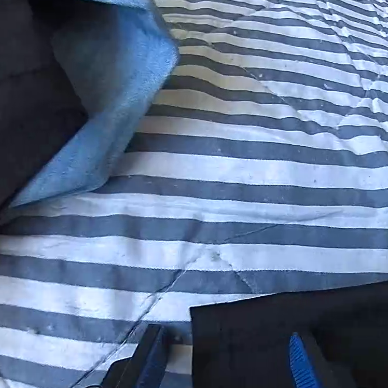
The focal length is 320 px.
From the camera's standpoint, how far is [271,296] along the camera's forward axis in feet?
0.410

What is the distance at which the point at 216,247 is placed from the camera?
0.136m

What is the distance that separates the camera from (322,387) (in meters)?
0.069

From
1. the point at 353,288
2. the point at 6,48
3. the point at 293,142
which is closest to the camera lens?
the point at 6,48

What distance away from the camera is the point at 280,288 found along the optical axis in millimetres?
128

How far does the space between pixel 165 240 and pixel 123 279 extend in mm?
24

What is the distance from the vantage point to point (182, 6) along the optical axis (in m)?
0.223

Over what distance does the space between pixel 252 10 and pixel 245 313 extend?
22.8cm

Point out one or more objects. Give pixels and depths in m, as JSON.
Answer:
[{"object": "striped bed", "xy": [330, 130], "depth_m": 0.172}]

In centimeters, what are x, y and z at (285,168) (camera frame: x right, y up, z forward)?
(4.6, 1.4, 15.7)

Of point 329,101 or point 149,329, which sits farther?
point 329,101

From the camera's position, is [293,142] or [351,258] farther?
[293,142]

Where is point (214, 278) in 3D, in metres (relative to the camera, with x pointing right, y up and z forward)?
(0.008, -0.035, 0.129)

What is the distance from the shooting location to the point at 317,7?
0.246 meters

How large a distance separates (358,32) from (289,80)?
0.122 meters

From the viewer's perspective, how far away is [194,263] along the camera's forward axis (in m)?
0.132

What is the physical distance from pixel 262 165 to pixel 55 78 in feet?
0.342

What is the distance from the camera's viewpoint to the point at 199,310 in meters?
0.122
